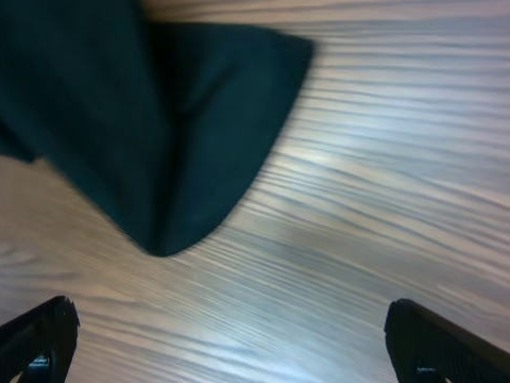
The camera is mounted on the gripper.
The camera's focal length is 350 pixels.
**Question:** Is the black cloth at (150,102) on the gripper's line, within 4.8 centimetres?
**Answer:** no

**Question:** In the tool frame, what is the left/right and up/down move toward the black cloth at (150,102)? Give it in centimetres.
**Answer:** left 6.2 centimetres, up 2.3 centimetres

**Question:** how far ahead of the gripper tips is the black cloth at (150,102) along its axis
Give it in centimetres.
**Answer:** 19.0 centimetres

